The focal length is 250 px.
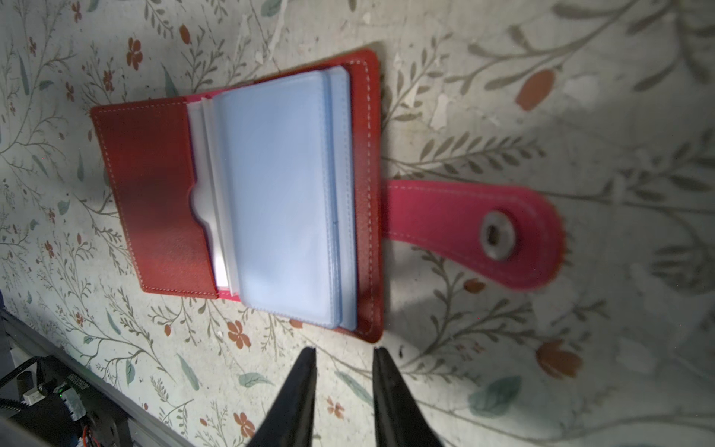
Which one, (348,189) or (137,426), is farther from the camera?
(137,426)

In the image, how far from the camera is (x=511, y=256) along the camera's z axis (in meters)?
0.082

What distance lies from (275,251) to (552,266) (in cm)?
10.0

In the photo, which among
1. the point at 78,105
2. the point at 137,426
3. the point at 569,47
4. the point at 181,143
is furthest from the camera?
the point at 137,426

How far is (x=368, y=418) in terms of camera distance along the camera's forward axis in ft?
0.392

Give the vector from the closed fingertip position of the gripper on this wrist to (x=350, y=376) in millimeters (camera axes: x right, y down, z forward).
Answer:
(1, 19, 25)

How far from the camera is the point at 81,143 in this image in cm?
19.5

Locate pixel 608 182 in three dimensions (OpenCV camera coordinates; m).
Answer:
(0.072, -0.009, 0.069)

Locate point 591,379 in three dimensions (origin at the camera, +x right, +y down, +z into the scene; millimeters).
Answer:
(77, 47, 78)

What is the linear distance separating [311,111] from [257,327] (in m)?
0.114

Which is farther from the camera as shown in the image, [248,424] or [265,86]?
[248,424]

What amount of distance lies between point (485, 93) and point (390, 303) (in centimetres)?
7.8

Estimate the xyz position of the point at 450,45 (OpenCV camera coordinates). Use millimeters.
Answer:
(33, -51, 79)

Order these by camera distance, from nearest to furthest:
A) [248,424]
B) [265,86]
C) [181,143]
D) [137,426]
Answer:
1. [265,86]
2. [181,143]
3. [248,424]
4. [137,426]

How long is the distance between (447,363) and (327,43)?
0.125 meters

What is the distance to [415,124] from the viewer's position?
0.088 metres

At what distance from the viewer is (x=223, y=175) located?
0.377 feet

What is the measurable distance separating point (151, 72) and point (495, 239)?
19.3 centimetres

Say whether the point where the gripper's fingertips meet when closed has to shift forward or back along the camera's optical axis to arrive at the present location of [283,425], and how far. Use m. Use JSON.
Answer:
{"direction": "back", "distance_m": 0.035}

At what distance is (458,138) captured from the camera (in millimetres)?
83

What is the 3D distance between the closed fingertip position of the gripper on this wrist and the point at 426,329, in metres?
0.033

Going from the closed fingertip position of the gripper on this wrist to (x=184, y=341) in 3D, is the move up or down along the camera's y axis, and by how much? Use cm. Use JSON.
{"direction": "down", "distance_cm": 3.0}

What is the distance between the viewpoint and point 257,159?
0.105m

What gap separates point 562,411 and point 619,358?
0.080 ft

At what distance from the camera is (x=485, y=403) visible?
94 mm

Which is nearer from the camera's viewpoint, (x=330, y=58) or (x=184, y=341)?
(x=330, y=58)

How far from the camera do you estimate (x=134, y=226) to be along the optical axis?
0.471ft
